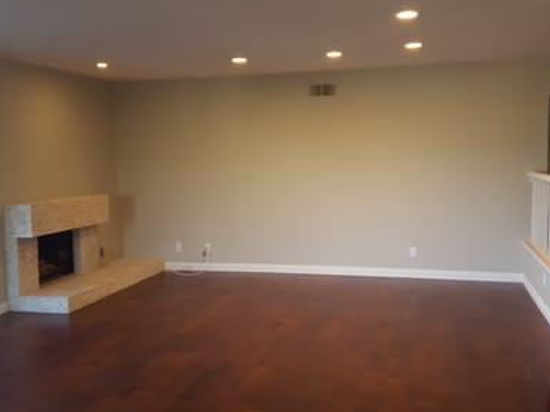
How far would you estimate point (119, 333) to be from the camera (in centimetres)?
481

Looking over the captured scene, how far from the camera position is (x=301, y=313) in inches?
208

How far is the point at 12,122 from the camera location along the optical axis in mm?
5674

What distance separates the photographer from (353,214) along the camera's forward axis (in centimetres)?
682

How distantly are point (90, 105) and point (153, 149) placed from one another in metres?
0.92

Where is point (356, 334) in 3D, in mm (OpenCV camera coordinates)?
(631, 998, 4659)

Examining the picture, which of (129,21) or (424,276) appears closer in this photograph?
(129,21)

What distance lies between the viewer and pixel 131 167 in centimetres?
752

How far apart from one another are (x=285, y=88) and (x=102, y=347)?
12.2 ft

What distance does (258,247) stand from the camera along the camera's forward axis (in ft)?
23.5

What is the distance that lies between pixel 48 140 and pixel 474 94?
4.47m

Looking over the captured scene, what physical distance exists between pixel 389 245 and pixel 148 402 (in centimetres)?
389

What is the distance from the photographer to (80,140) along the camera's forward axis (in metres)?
6.78

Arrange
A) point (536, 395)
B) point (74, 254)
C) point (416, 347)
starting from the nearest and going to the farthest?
point (536, 395), point (416, 347), point (74, 254)

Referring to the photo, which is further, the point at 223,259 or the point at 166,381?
the point at 223,259

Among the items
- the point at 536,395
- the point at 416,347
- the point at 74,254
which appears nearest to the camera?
the point at 536,395

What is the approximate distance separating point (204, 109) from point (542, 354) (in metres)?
4.62

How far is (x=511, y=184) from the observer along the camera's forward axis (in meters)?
6.30

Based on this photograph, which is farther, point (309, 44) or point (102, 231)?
point (102, 231)

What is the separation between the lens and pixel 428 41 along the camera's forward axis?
16.3 feet

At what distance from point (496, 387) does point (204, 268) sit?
171 inches

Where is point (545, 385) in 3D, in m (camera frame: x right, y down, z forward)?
(1.61, 1.08, 3.59)

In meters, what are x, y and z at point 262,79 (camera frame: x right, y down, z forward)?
(-0.14, -1.47, 6.97)
